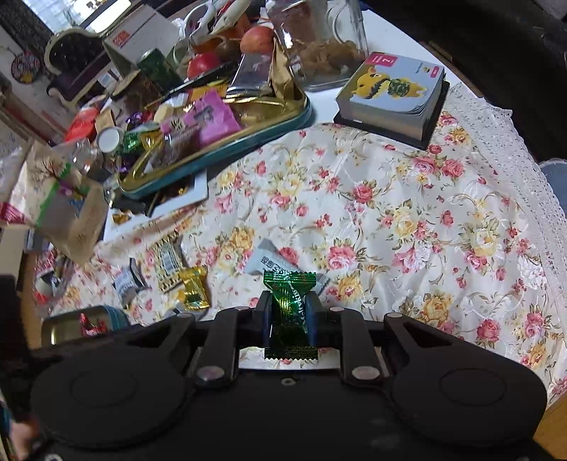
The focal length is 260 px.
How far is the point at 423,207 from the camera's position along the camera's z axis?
23.9cm

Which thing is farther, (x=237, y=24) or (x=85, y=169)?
(x=237, y=24)

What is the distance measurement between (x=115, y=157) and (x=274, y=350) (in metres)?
0.52

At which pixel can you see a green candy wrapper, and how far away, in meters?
[289,312], 0.131 meters

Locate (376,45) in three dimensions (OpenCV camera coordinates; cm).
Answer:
(15.5, -33.8, 37.2)

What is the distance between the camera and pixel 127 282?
0.993 feet

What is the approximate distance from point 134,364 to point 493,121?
0.39 metres

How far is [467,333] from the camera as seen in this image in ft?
0.59

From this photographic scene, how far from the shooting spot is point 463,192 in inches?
9.06

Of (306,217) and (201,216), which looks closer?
(306,217)

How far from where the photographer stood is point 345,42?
0.945 feet

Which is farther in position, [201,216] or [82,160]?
[82,160]

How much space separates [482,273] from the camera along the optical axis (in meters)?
0.20

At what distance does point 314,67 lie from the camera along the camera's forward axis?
33.0 cm

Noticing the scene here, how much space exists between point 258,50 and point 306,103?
18.6 cm

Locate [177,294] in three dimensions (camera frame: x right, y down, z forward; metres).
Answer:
(-0.137, 0.074, 0.294)

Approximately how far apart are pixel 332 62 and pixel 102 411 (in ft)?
1.35

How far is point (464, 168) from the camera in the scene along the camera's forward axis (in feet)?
0.77
